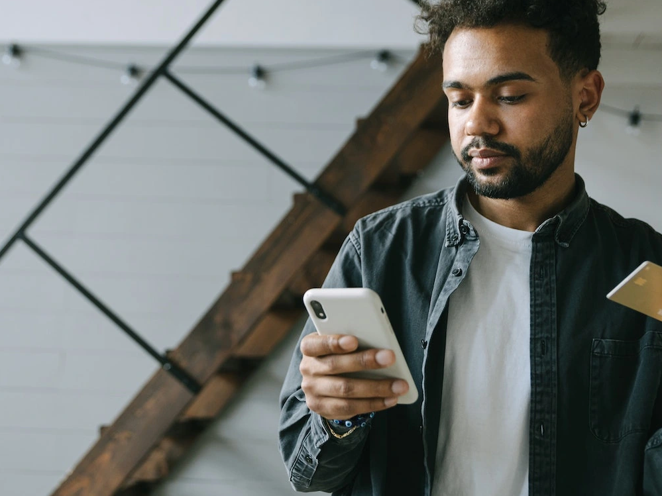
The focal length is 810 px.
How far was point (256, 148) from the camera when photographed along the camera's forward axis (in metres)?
2.84

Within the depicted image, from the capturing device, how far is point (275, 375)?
10.7ft

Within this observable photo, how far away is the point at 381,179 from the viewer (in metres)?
3.05

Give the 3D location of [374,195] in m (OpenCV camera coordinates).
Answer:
(0.17, -0.20, 3.12)

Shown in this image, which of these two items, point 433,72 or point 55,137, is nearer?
point 433,72

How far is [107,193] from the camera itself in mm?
3387

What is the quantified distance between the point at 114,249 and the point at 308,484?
7.68 ft

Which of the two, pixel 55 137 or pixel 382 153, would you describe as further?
pixel 55 137

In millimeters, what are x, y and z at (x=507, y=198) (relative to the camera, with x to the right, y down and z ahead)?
(265, -75, 1237)

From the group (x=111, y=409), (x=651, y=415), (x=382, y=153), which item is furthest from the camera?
(x=111, y=409)

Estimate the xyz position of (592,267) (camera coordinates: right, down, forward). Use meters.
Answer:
(0.40, 0.03, 1.25)

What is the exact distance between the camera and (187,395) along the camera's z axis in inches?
109

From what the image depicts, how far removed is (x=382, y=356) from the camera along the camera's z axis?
41.5 inches

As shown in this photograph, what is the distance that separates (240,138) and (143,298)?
0.78 m

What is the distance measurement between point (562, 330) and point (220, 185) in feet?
7.59

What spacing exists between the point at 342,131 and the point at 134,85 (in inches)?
35.4

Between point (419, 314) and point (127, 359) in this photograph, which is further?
point (127, 359)

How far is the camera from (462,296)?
1.25m

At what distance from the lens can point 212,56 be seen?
341 centimetres

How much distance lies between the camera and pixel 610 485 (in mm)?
1167

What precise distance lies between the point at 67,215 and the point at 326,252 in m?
1.16

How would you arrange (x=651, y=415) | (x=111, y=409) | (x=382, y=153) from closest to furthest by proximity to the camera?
1. (x=651, y=415)
2. (x=382, y=153)
3. (x=111, y=409)

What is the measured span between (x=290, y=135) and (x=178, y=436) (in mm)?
1295
